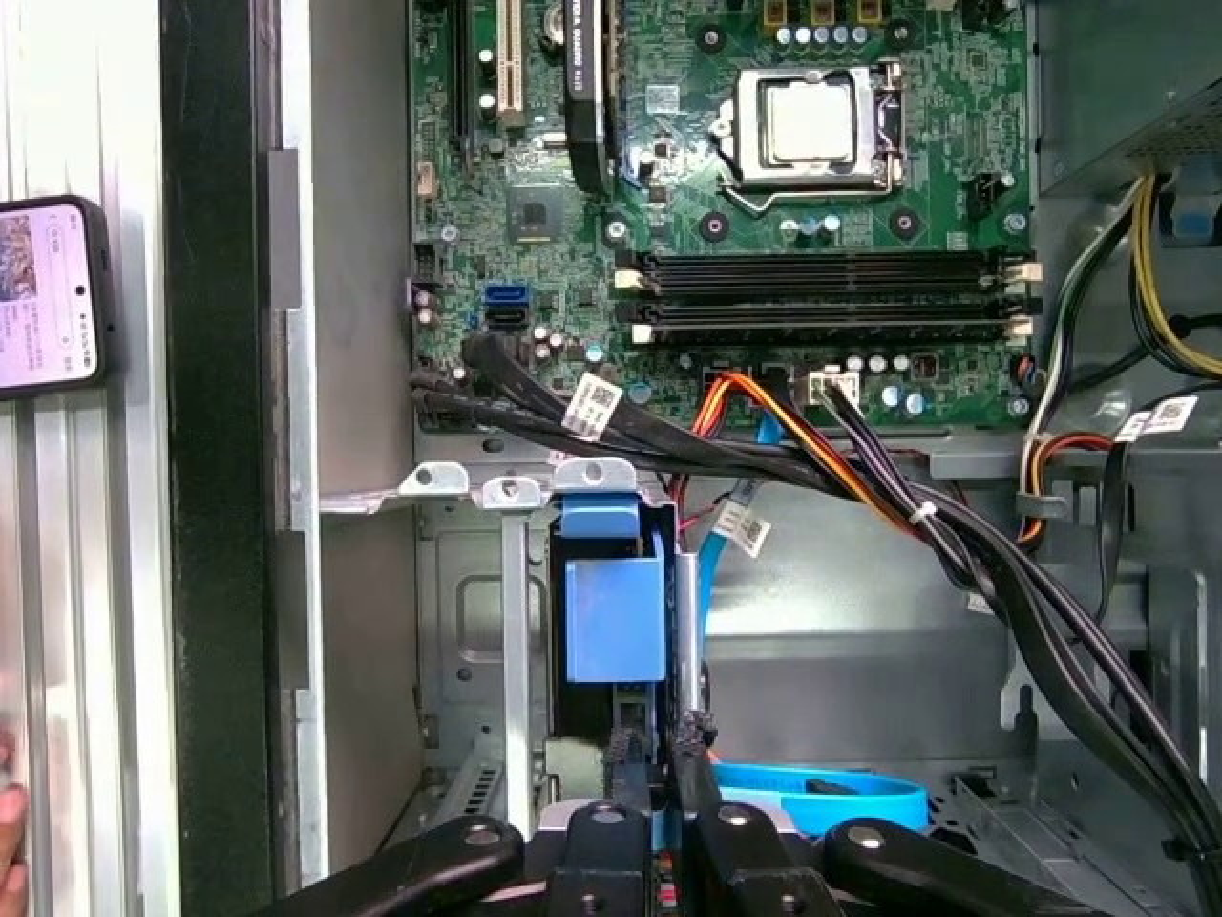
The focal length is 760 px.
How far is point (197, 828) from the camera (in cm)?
14.7
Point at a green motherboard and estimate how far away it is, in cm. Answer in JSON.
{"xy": [726, 191], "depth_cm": 29.8}
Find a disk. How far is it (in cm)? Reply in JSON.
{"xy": [615, 612], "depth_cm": 16.2}
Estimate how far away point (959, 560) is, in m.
0.241
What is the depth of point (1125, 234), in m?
0.297
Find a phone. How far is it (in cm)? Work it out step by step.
Pixel: (48, 297)
Edges: (58, 197), (58, 386)
Size in the image = 386 − 197 = 189 px
Physical size ≈ 7.9 cm
Depth = focal length × physical size ÷ size in the image = 760 × 7.9 ÷ 189 = 31.8 cm
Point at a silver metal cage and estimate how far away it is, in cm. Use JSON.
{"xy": [518, 631], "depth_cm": 16.5}
